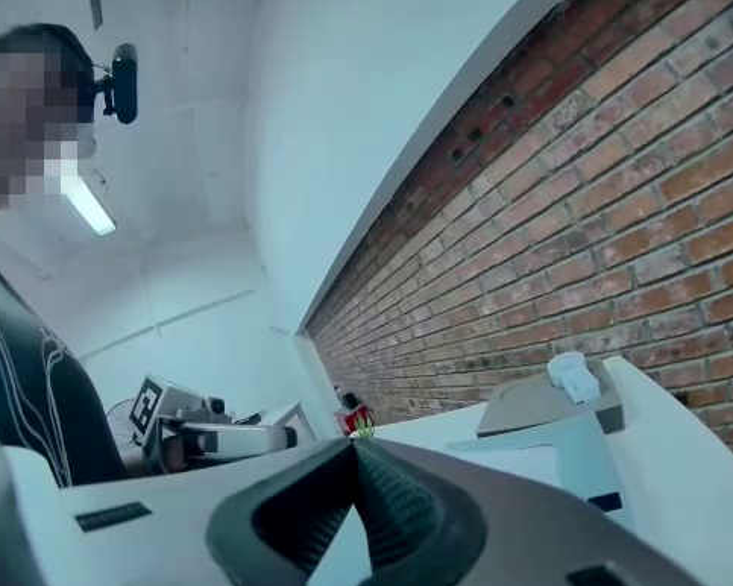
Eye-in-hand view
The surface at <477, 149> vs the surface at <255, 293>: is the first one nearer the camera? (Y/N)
Y.
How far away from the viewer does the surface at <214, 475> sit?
0.06 m.
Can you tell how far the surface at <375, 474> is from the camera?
0.08 m.
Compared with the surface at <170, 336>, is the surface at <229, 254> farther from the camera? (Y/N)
Y.
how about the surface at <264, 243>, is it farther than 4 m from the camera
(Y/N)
N.
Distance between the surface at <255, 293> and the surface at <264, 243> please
0.61 m.
